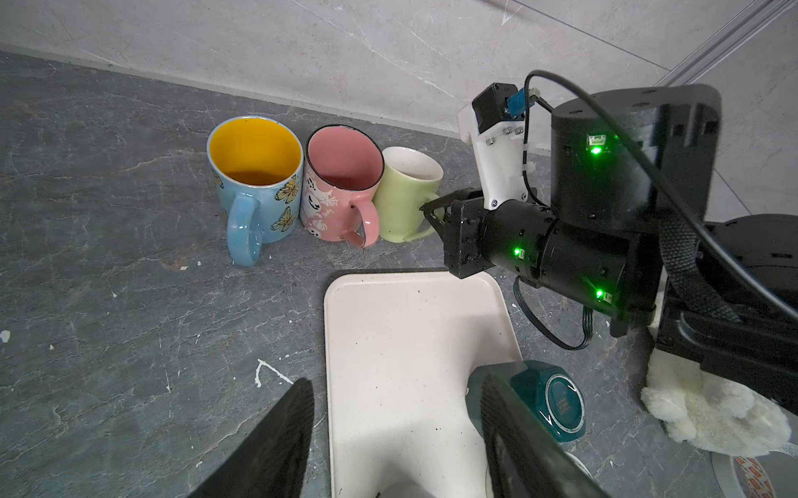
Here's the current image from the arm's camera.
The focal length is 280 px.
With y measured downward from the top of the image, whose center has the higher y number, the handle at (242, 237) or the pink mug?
the handle

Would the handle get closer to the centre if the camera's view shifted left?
yes

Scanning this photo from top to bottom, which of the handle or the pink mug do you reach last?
the handle

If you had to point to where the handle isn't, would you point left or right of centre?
right

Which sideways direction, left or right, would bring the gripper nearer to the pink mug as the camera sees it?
left

